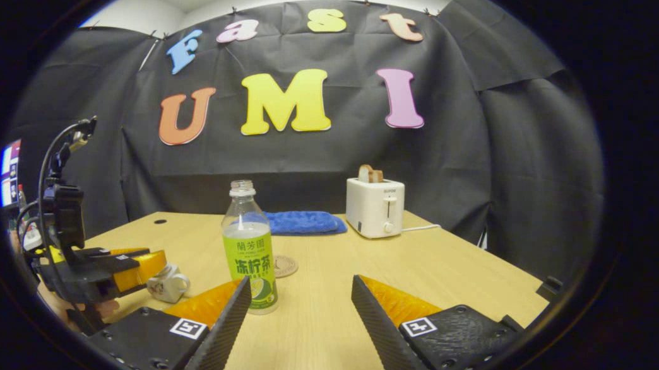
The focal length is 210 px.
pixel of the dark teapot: no dark teapot in view
depth excess of the surface at x=282, y=139 over the surface at x=390, y=224: 22 centimetres
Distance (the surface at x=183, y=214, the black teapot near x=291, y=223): not in the image
the surface at x=170, y=319 vs the surface at x=170, y=162 farther: the surface at x=170, y=162
